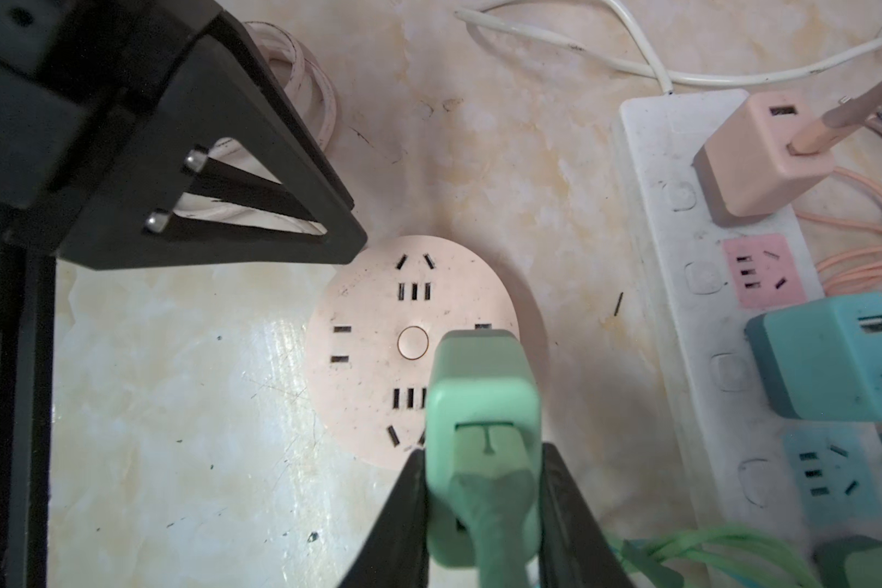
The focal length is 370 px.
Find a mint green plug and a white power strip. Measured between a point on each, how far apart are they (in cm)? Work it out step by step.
Mint green plug: at (482, 405), depth: about 7.9 cm
White power strip: at (794, 478), depth: about 15.5 cm
Gap in the image plane: about 14.4 cm
Depth gap = 15.5 - 7.9 = 7.6 cm
Total distance = sqrt(gap in the image plane^2 + depth gap^2) = sqrt(14.4^2 + 7.6^2) = 16.3 cm
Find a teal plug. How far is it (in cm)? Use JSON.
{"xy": [827, 346], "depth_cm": 13.3}
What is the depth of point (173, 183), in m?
0.106
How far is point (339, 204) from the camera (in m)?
0.141
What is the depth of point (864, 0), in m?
0.275
